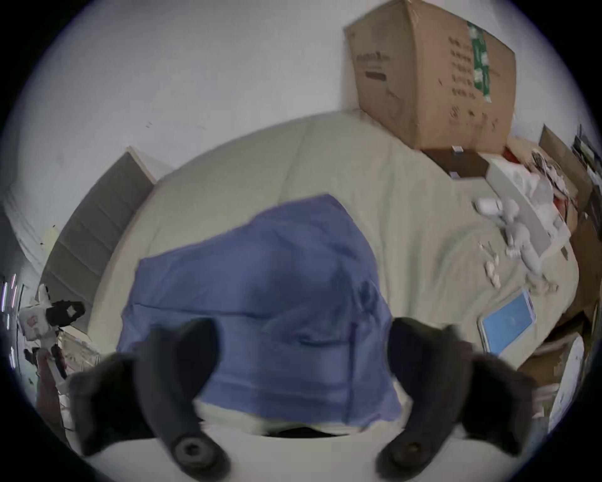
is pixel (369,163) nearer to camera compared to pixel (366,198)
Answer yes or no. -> No
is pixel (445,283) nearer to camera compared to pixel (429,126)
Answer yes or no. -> Yes
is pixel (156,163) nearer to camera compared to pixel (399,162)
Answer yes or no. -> No
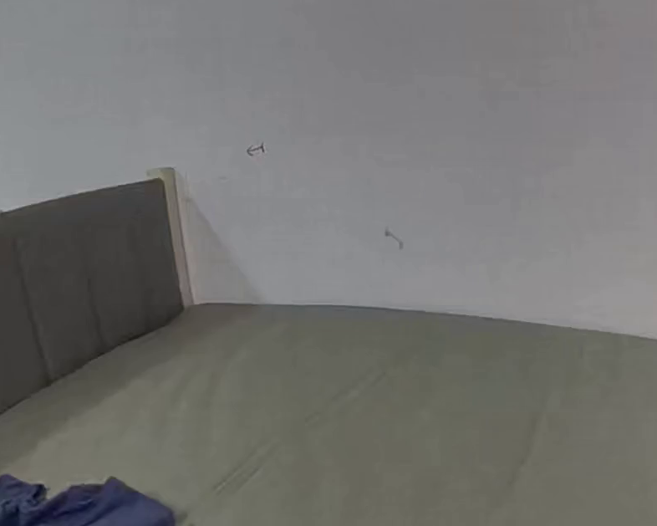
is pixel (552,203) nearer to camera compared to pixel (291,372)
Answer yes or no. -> No
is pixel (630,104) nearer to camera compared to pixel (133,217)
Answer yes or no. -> Yes
